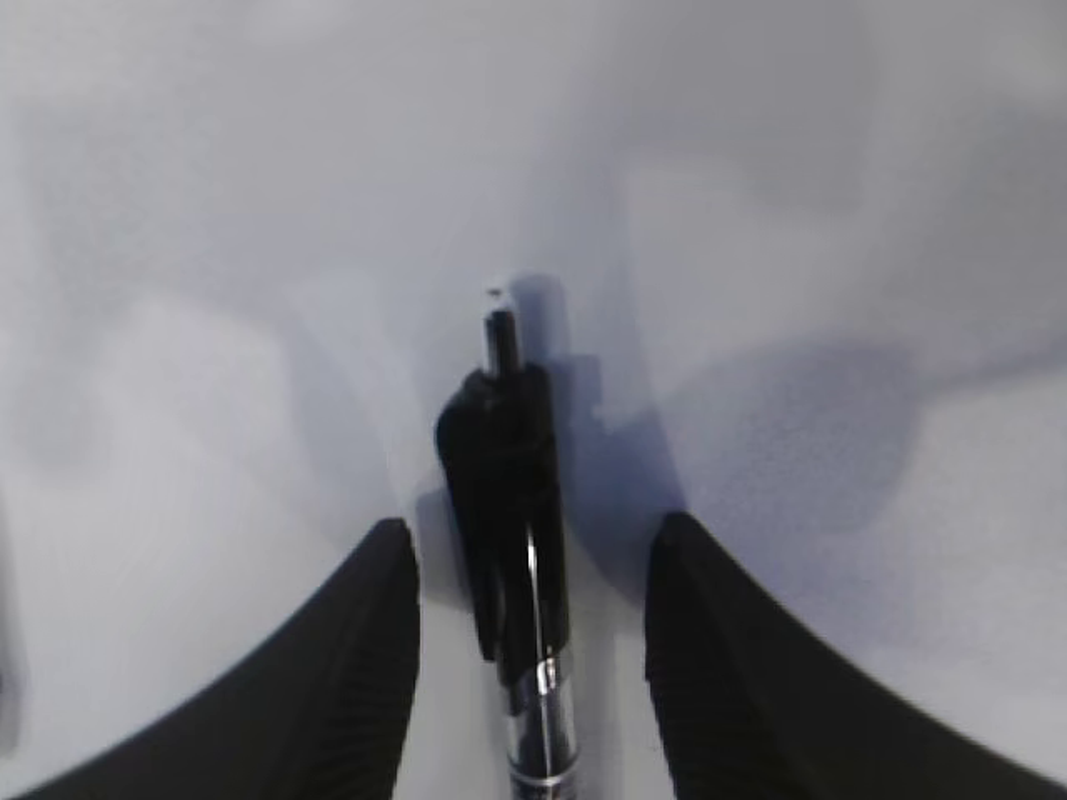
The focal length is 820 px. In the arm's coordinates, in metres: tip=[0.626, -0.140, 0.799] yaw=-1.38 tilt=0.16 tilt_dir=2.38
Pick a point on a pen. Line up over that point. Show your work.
Pen: at (494, 429)
Spot straight below the gripper: (528, 540)
Error right in the picture ≈ -0.004 m
Error up in the picture ≈ 0.023 m
Picture right, in the arm's axes = (cos(yaw), sin(yaw)) = (cos(-1.38), sin(-1.38)) = (0.190, -0.982)
Picture up, in the arm's axes = (-sin(yaw), cos(yaw)) = (0.982, 0.190)
Move = error right × picture right + error up × picture up = -0.004 × (0.190, -0.982) + 0.023 × (0.982, 0.190) = (0.022, 0.008) m
Target = tip + move = (0.626, -0.140) + (0.022, 0.008) = (0.648, -0.132) m
Length of the move = √(0.022² + 0.008²) = 0.023 m
Lined up already (within 0.02 m)? 0.023 ≥ 0.02, so no
